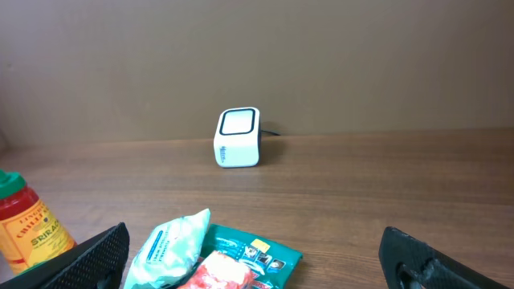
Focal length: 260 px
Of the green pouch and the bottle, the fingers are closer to the green pouch.
